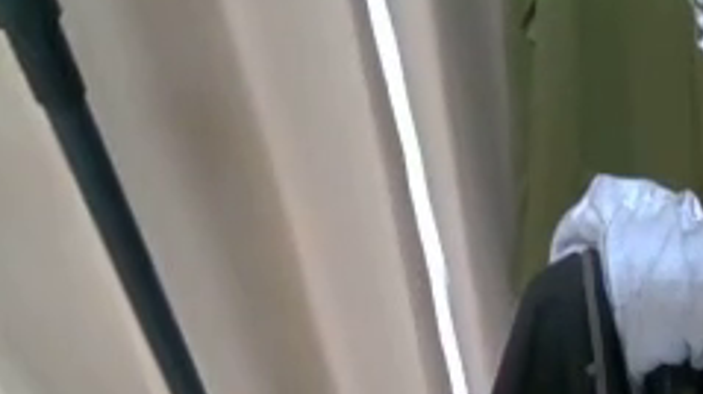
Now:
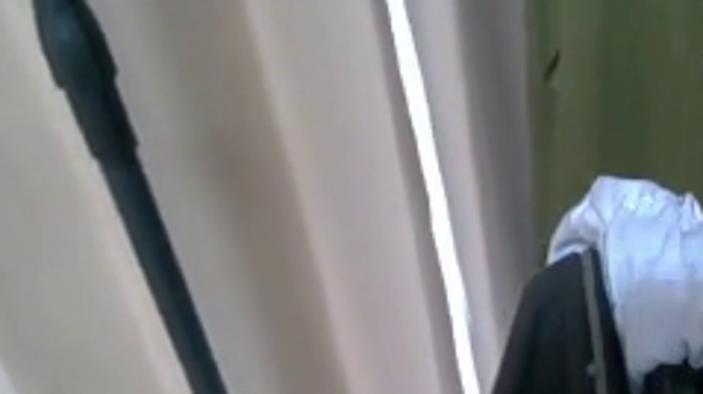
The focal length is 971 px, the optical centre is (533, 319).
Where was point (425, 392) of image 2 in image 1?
[404, 359]
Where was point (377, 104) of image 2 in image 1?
[346, 57]
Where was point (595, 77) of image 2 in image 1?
[570, 24]
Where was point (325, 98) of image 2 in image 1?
[292, 52]
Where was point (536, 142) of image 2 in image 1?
[513, 97]
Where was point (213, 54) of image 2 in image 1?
[175, 7]
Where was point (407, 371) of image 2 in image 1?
[385, 341]
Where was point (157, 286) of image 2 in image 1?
[111, 242]
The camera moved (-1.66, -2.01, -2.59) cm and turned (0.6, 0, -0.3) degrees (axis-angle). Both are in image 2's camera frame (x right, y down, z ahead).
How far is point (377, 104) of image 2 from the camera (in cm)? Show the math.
Same point in image 1: (346, 57)
Lens distortion: small
With the camera's turn undone = (346, 57) rotated by (-0.6, 0, 0.3) degrees = (348, 67)
Parallax in y = 67 - 104 = -37 px
Pixels from centre = 67 - 319 = -252 px
Depth = (focal length × move down - pixels from centre × move ahead) / parallax = (971 × (-2.01) - (-252) × (-2.59)) / (-37) = (-1951.71 - 652.68) / (-37) = -2604.39 / (-37) = 70.4 cm
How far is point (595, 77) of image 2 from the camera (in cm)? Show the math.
Same point in image 1: (570, 24)
Lens distortion: small
With the camera's turn undone = (570, 24) rotated by (-0.6, 0, 0.3) degrees = (571, 35)
Parallax in y = 35 - 77 = -42 px
Pixels from centre = 35 - 319 = -284 px
Depth = (focal length × move down - pixels from centre × move ahead) / parallax = (971 × (-2.01) - (-284) × (-2.59)) / (-42) = (-1951.71 - 735.56) / (-42) = -2687.27 / (-42) = 64.0 cm
